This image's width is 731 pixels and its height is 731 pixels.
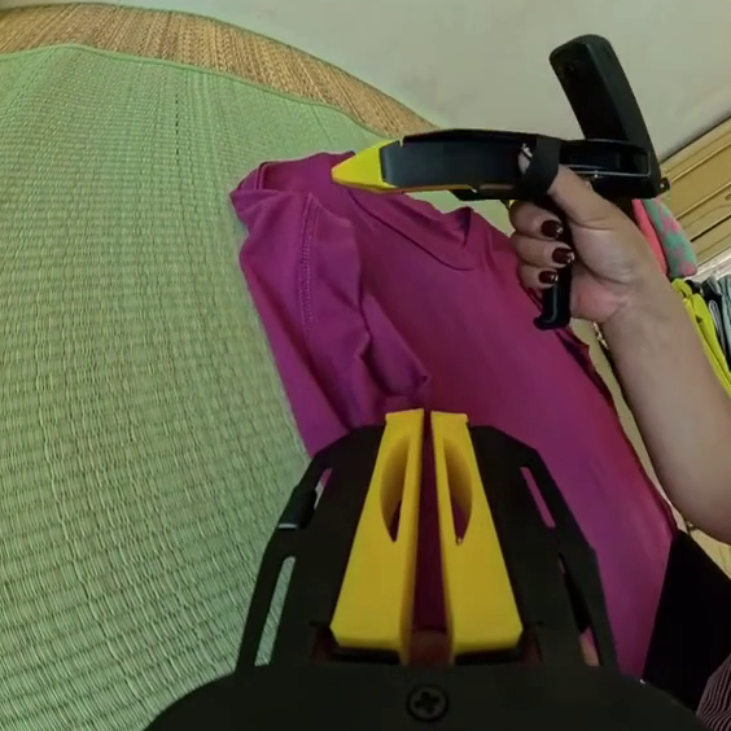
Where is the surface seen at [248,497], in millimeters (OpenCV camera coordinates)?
(-55, 57, 157)

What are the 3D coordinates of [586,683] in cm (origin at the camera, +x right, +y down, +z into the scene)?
(3.3, 4.9, 3.5)

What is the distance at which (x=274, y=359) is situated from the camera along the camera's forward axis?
8.05 inches

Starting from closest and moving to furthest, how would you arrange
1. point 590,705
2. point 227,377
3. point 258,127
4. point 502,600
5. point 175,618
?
1. point 590,705
2. point 502,600
3. point 175,618
4. point 227,377
5. point 258,127

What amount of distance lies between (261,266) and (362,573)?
19.5 cm

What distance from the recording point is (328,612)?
6.1 cm

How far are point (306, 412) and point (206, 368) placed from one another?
0.056 meters

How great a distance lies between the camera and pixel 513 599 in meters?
0.058

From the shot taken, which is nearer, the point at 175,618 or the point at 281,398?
the point at 175,618

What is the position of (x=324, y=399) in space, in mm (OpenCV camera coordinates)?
(-22, 18, 192)

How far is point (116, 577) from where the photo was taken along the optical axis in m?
0.108

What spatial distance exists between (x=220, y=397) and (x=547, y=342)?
0.439 meters

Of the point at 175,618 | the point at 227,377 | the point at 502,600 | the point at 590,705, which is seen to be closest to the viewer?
the point at 590,705

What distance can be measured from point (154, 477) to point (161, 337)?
71mm

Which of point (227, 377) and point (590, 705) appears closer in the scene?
point (590, 705)

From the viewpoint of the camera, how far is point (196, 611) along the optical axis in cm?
11.7

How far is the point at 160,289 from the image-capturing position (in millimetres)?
187

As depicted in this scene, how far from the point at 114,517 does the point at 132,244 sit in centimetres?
14.9

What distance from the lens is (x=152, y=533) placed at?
126 mm

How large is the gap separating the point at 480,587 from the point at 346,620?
2.8 centimetres

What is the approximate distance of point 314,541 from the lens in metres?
0.077

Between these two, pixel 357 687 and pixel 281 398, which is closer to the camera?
pixel 357 687

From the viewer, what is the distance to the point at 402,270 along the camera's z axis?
325 millimetres
